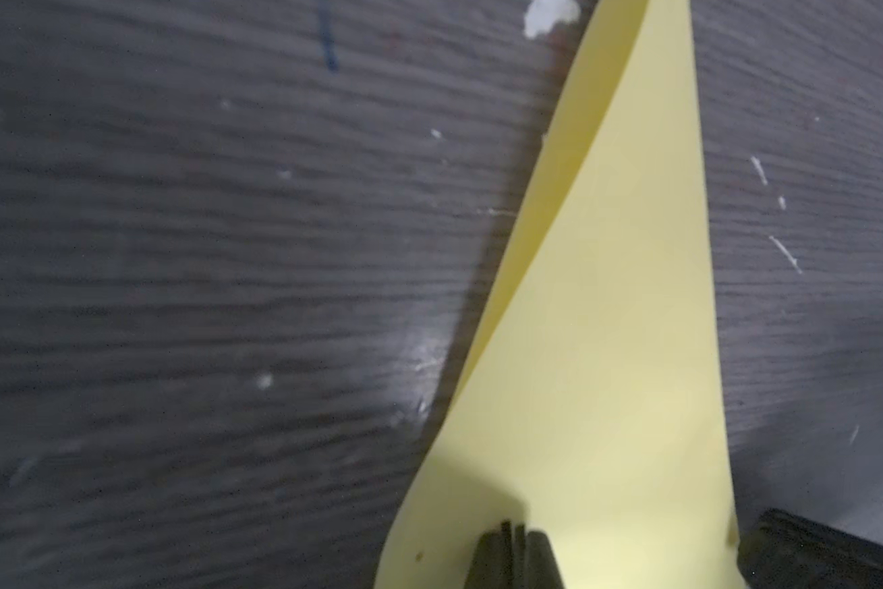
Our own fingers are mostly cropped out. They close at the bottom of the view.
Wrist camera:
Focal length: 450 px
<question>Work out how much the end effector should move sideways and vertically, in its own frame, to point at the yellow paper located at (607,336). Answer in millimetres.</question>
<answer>right by 21mm, then up by 45mm</answer>
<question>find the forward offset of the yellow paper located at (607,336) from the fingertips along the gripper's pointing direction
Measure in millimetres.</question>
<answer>13mm</answer>
